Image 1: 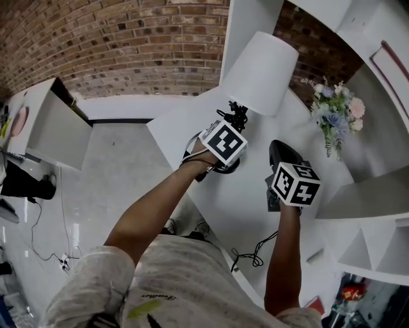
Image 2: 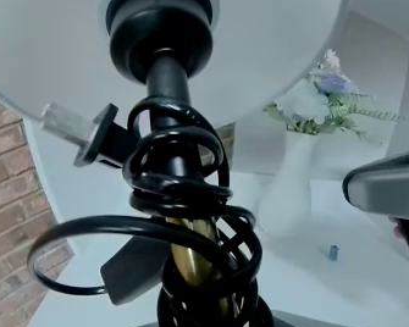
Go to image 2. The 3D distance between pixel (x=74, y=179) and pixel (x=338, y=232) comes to fifty-three centimetres.
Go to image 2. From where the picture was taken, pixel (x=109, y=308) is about nineteen centimetres away.
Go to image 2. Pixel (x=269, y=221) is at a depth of thirty-two centimetres.
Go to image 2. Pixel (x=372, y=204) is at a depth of eight centimetres.
